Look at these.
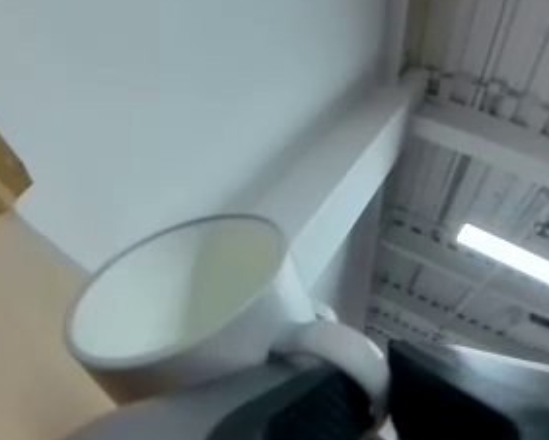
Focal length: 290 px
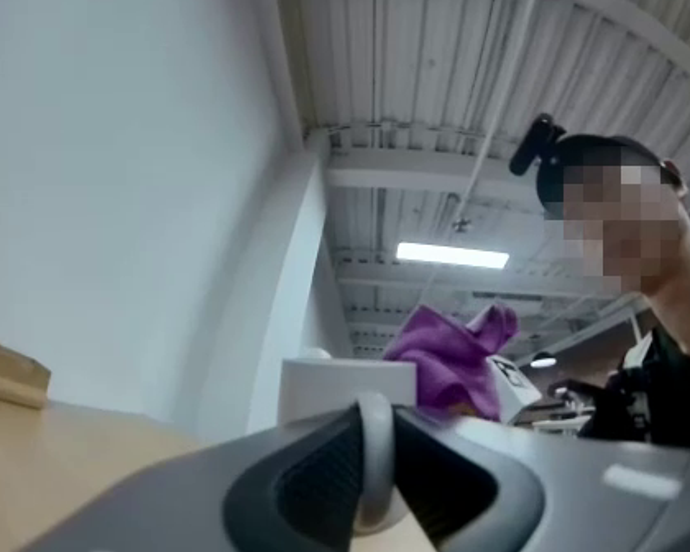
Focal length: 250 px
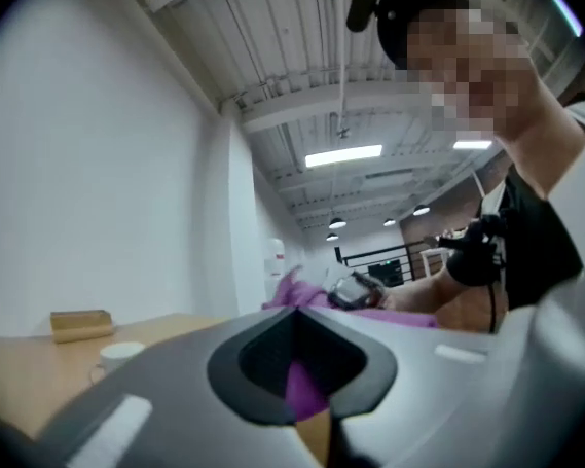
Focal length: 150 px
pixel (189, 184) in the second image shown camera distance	0.90 metres
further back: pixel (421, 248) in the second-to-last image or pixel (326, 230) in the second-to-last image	Pixel (326, 230) in the second-to-last image
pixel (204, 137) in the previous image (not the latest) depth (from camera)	0.93 metres
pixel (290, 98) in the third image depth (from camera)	1.52 metres
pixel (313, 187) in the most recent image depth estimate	4.01 metres
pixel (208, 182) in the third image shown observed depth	1.21 metres
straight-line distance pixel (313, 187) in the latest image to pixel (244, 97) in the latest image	2.82 metres
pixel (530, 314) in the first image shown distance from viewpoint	2.66 metres
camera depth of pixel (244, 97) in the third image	1.48 metres
